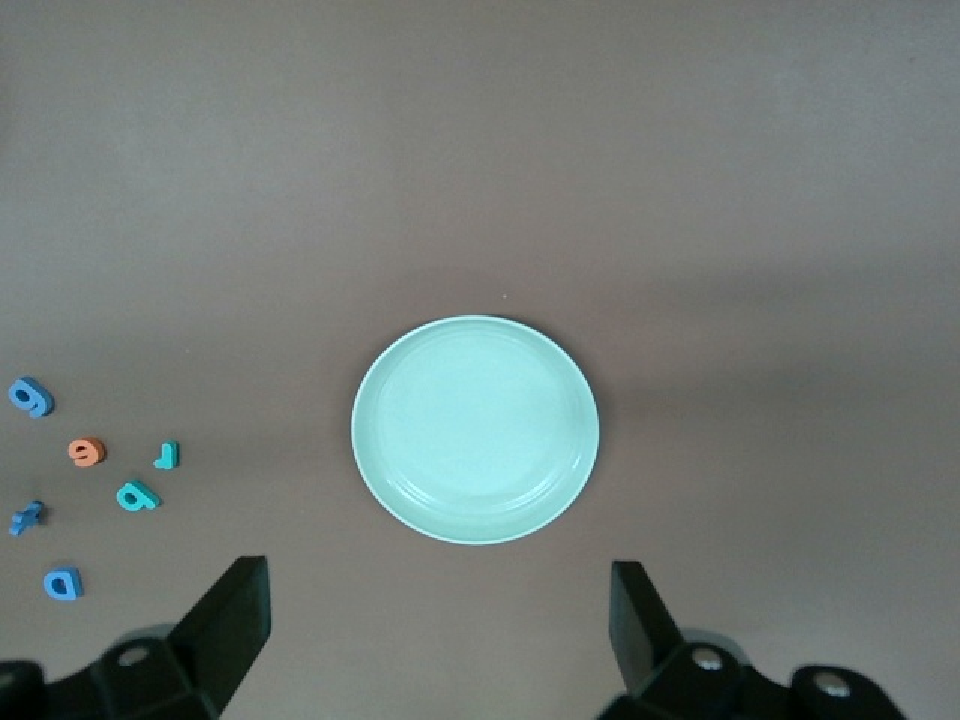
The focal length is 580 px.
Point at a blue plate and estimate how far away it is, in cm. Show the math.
Pixel: (477, 426)
Edge pixels: (353, 429), (597, 429)
Size in pixels = 597 - 353 = 244 px
True size: about 20.1 cm
Distance = focal length * true size / size in pixels = 580 * 20.1 / 244 = 47.8 cm
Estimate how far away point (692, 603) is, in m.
0.53
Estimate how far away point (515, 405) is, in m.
0.48
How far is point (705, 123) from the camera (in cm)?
42.0
